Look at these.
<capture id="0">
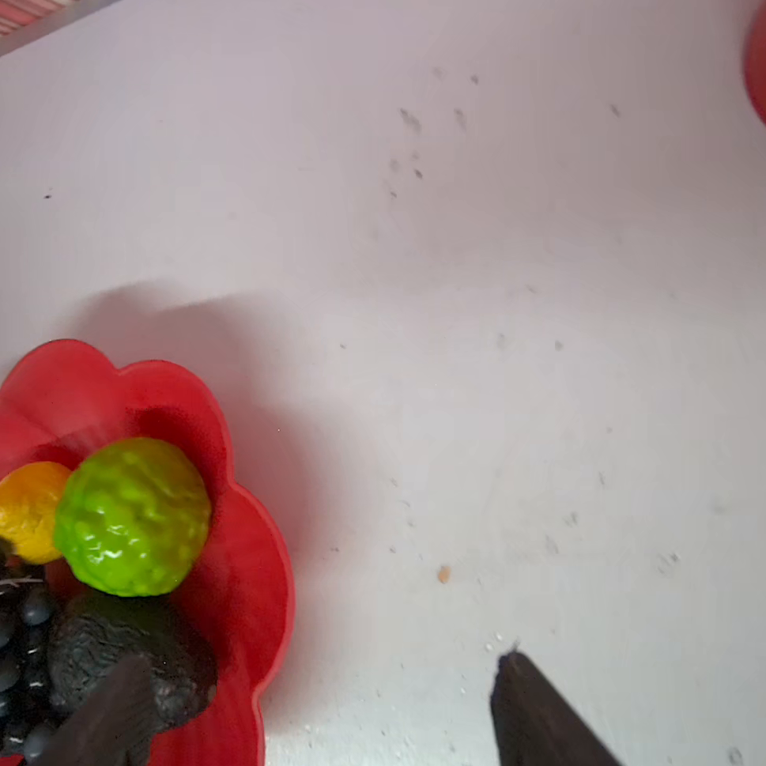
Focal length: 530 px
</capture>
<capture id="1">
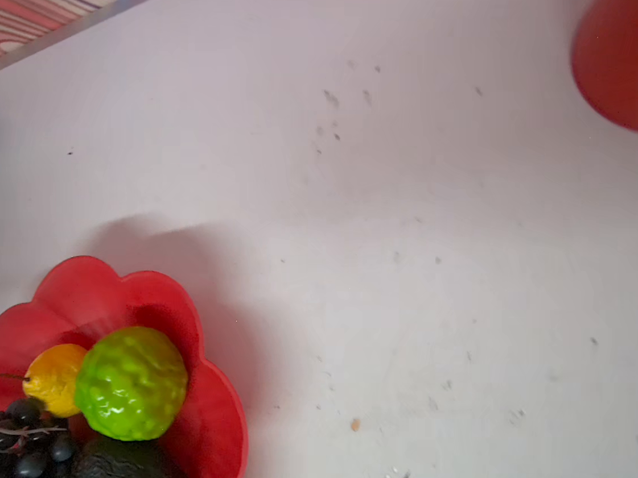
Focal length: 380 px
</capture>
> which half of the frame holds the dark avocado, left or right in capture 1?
left
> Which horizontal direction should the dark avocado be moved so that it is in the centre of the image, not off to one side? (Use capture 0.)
right
